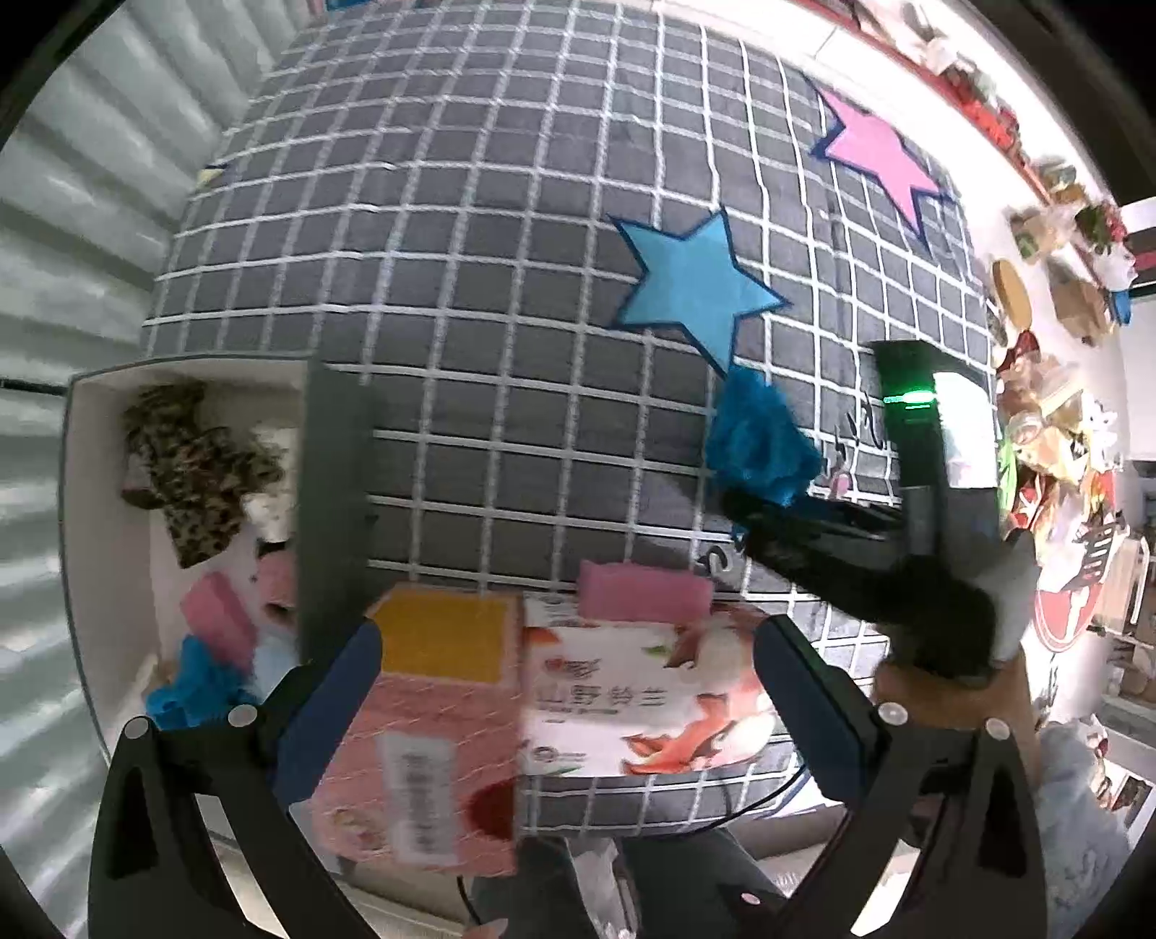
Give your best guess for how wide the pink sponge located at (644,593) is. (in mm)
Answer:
In reality, the pink sponge located at (644,593) is 29mm wide.
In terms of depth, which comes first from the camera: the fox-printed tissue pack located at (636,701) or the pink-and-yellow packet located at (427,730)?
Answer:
Of the fox-printed tissue pack located at (636,701) and the pink-and-yellow packet located at (427,730), the shallower in depth is the pink-and-yellow packet.
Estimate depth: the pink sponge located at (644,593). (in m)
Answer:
The distance from the camera to the pink sponge located at (644,593) is 0.220m.
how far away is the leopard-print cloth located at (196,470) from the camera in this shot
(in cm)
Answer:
The estimated depth of the leopard-print cloth located at (196,470) from the camera is 17.3cm.
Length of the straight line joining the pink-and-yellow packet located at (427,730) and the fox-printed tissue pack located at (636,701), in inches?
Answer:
The actual distance between the pink-and-yellow packet located at (427,730) and the fox-printed tissue pack located at (636,701) is close to 4.9in.
